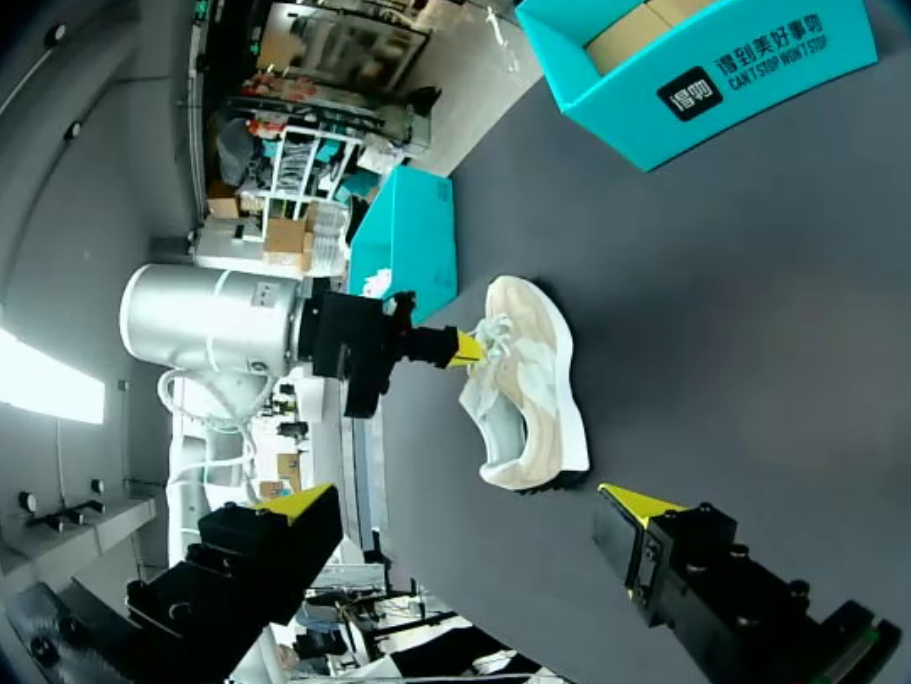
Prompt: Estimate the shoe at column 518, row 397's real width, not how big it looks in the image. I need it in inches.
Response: Approximately 5.0 inches.

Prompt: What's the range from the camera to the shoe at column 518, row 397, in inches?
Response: Approximately 15.4 inches.

